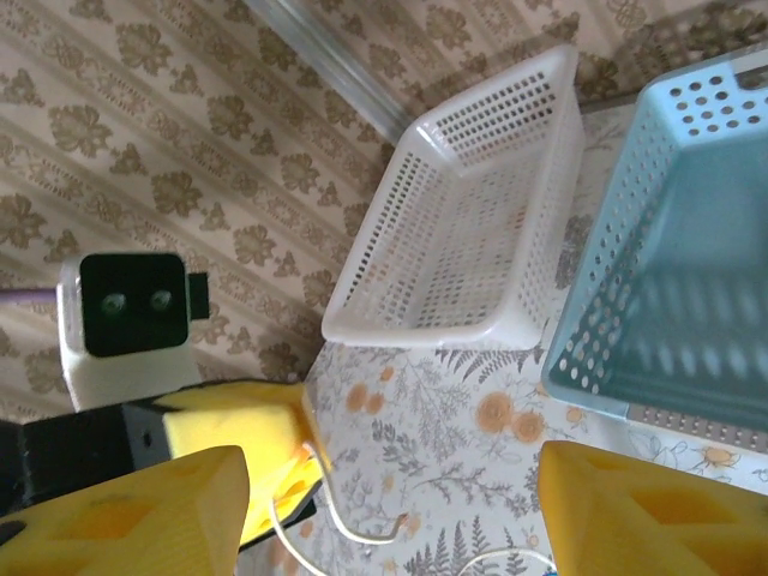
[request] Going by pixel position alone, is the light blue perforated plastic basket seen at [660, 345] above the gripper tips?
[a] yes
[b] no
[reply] a
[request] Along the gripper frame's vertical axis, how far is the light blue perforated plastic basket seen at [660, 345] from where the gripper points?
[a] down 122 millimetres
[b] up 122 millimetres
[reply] a
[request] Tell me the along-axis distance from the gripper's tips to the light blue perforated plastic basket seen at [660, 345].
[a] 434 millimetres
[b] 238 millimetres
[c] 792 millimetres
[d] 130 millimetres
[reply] b
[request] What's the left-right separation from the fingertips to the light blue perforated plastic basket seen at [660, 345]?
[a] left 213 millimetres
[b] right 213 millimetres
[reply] b
